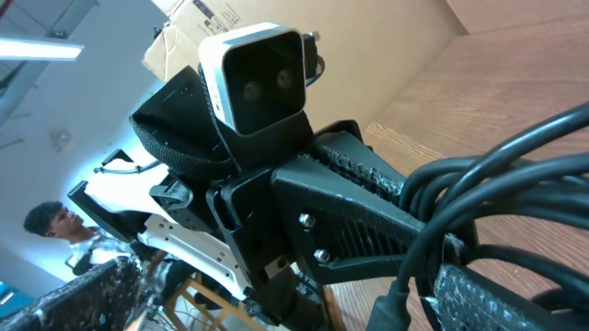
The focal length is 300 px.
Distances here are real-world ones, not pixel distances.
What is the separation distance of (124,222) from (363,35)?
0.85 meters

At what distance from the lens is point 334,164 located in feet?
0.47

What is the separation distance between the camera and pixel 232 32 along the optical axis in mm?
132

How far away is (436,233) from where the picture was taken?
0.306 ft

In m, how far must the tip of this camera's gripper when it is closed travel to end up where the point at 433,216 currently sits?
0.05

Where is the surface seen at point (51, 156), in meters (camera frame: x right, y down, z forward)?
(-2.728, -0.085, 3.352)

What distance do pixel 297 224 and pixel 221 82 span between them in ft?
0.24

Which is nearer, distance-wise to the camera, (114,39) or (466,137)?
(466,137)

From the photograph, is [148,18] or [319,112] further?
[148,18]

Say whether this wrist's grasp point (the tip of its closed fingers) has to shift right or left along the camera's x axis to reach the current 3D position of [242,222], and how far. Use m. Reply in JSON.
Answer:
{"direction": "left", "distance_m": 0.024}

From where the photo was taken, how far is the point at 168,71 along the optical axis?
2.974 ft

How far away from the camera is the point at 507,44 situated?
2.330 ft

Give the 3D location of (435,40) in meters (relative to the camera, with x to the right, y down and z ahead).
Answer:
(0.466, -0.400, 0.963)

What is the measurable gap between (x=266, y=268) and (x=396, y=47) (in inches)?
38.43

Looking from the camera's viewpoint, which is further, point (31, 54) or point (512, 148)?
point (31, 54)

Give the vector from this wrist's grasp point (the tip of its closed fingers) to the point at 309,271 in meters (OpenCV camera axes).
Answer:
(0.009, 0.020, 0.057)

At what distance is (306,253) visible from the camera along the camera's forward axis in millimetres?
148

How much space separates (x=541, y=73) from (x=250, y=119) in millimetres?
665

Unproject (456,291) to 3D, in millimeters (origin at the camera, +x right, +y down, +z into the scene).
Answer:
(47, 36, 84)

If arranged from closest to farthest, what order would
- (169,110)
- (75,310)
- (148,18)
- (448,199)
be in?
(75,310)
(448,199)
(169,110)
(148,18)

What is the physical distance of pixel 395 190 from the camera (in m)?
0.12

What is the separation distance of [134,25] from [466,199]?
3690mm

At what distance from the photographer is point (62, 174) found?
3.42 m

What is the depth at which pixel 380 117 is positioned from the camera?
0.98 metres

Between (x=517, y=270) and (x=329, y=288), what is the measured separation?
12.83 inches

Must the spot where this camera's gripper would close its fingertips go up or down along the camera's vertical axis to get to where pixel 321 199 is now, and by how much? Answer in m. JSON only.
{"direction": "up", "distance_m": 0.020}

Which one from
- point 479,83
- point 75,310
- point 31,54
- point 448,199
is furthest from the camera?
point 31,54
